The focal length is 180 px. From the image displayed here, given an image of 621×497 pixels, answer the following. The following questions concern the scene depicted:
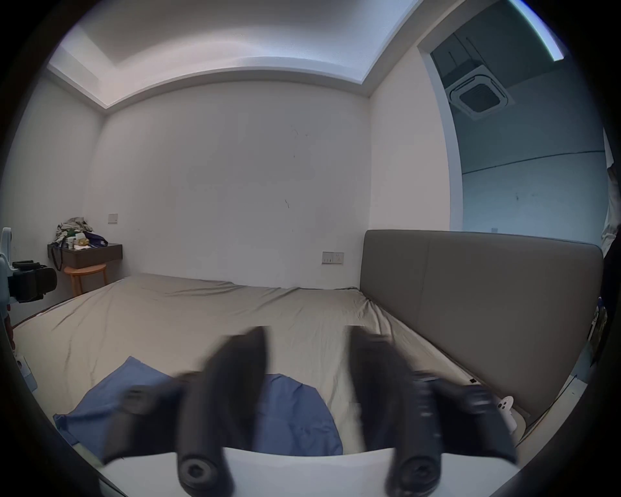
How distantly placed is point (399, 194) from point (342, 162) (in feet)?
1.911

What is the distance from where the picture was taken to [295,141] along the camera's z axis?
1.326m

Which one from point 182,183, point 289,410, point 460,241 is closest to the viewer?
point 289,410

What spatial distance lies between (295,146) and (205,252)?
3.635 feet

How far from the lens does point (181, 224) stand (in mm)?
1251

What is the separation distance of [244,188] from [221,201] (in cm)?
20.8

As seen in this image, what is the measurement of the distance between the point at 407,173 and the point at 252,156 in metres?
1.137

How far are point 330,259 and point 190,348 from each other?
1.151 m

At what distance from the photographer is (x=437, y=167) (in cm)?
72.0

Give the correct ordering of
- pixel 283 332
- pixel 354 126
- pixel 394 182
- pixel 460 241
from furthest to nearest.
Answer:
pixel 354 126, pixel 394 182, pixel 283 332, pixel 460 241

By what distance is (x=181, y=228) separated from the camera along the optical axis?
49.31 inches

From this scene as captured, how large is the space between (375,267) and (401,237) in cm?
34.9

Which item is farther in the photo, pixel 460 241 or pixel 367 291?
pixel 367 291

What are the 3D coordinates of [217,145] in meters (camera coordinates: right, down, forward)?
(-0.770, -0.860, 1.233)

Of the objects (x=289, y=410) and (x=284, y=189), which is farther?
(x=284, y=189)

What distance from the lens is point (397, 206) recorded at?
108.6 cm

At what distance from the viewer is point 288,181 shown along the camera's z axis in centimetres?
135.3

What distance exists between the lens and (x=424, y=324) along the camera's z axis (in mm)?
689

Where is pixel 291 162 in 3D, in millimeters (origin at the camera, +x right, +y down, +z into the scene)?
(-148, -685, 1340)

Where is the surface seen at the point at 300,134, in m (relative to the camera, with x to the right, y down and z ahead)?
(-0.081, -0.943, 1.325)

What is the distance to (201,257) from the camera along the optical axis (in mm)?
1302

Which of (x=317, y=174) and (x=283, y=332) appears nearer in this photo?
(x=283, y=332)

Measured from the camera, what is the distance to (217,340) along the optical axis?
617mm
